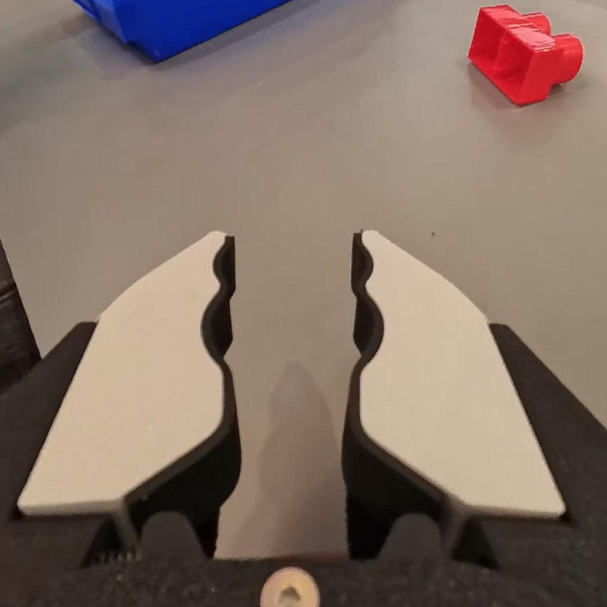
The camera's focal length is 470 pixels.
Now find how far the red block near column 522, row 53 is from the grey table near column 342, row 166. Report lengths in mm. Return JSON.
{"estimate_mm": 119}
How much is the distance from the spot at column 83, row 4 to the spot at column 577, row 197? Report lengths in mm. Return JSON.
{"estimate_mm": 420}
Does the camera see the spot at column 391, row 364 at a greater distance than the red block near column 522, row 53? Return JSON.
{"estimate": false}
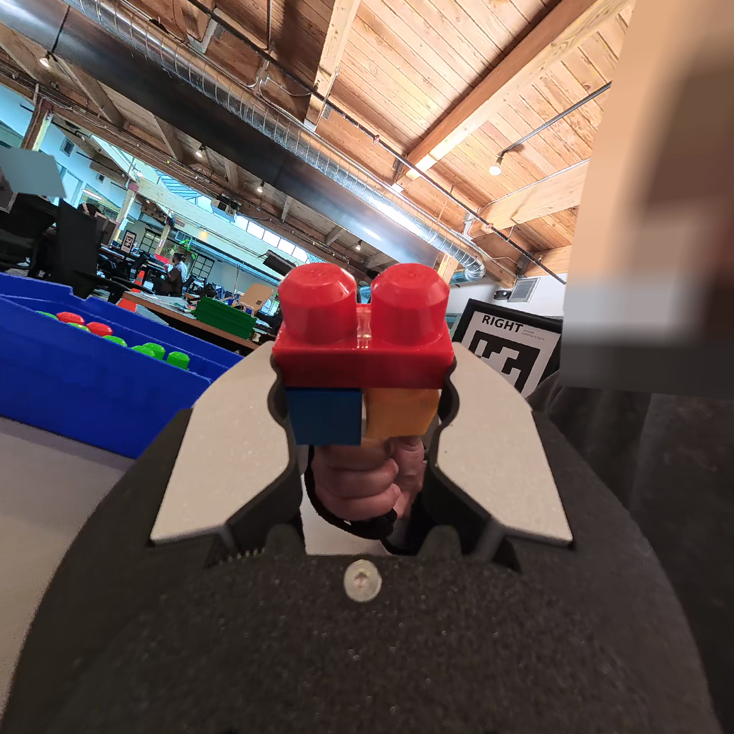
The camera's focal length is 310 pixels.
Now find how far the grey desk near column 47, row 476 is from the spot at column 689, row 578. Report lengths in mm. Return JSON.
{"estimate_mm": 484}
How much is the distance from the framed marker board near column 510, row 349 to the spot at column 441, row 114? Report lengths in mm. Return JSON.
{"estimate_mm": 3487}
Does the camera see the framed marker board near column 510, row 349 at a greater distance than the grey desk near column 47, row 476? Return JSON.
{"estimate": true}
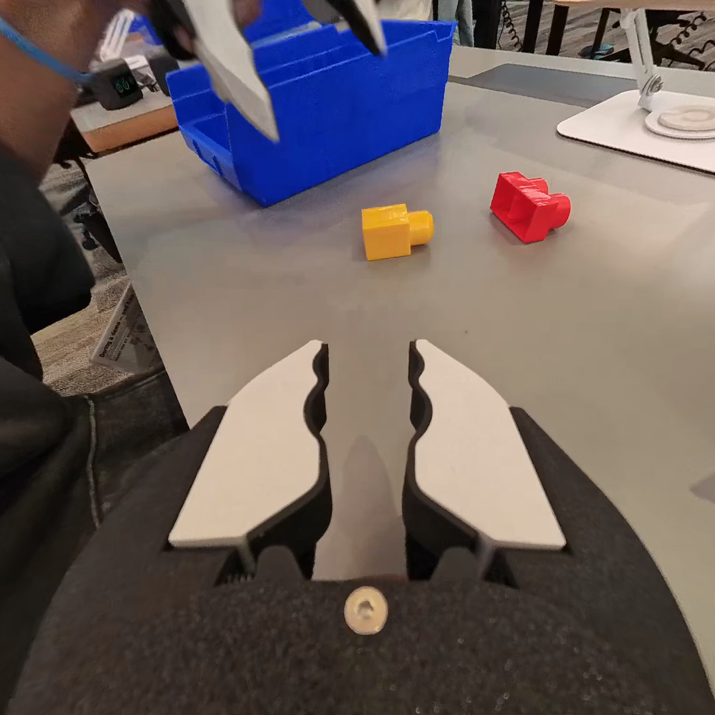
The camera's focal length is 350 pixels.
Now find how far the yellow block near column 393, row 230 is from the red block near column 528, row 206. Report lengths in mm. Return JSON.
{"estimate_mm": 110}
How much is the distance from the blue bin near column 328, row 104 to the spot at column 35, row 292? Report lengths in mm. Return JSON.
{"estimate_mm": 338}
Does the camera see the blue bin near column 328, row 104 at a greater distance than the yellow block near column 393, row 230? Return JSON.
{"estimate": true}
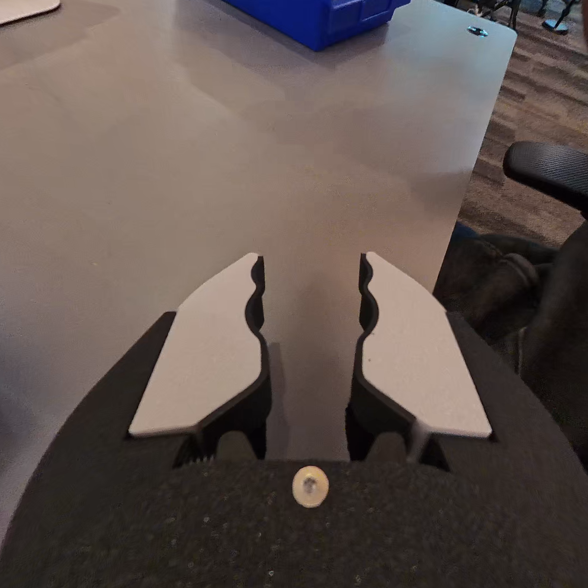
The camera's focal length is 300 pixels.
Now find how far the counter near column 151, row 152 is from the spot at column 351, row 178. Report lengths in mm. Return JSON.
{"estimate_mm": 167}
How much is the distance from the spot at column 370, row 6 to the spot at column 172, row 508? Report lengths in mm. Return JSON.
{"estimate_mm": 510}
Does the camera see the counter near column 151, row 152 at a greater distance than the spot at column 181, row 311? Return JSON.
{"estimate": true}
